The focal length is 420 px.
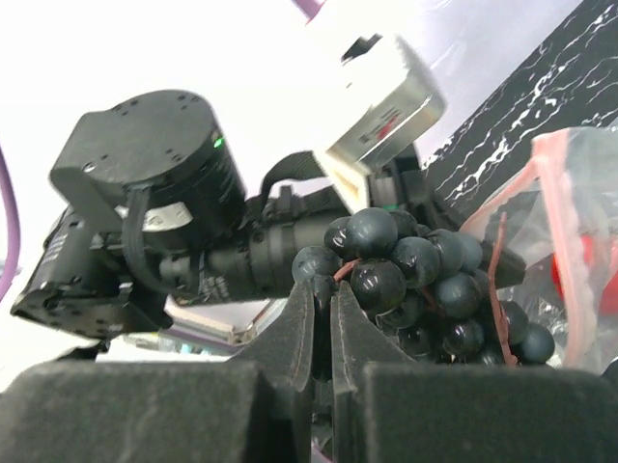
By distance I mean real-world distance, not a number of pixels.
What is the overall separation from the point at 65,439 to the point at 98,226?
0.186m

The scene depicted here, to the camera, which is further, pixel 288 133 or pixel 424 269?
pixel 288 133

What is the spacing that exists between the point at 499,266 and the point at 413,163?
0.087 metres

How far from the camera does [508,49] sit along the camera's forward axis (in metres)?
0.586

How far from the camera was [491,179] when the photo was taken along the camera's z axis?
20.96 inches

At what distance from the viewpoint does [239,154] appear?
0.627 m

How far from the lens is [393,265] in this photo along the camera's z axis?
14.3cm

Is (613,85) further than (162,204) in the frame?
Yes

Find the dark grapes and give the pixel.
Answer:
[423,280]

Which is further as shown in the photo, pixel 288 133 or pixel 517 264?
pixel 288 133

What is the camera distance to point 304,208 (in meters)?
0.217

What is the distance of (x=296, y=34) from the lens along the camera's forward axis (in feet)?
1.759

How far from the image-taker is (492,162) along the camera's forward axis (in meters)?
0.543

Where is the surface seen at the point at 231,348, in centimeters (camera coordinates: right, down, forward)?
(-14.7, 22.3, 80.0)

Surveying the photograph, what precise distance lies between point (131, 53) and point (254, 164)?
213 mm

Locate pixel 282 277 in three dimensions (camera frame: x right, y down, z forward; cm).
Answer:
(-1.3, 2.4, 21.6)

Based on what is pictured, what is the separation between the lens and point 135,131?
0.171m

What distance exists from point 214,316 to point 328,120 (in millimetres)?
719
